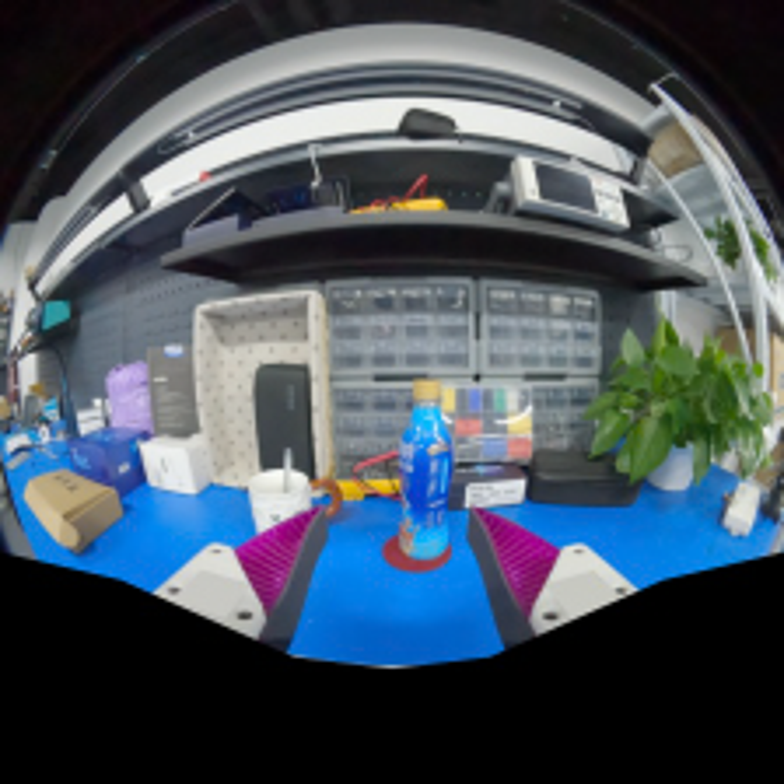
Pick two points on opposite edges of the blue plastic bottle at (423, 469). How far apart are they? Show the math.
Actual size ≈ 5.1 cm
Opposite edges: (400, 469), (449, 469)
Size in pixels = 449 - 400 = 49 px
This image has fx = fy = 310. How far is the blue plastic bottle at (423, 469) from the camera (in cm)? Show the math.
Distance = focal length * actual size / size in pixels = 310 * 5.1 / 49 = 32.3 cm
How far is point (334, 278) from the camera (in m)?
0.688
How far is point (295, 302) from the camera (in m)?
0.487
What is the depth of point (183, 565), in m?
0.266
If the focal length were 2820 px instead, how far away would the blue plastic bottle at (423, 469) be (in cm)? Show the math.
Distance = focal length * actual size / size in pixels = 2820 * 5.1 / 49 = 293.5 cm
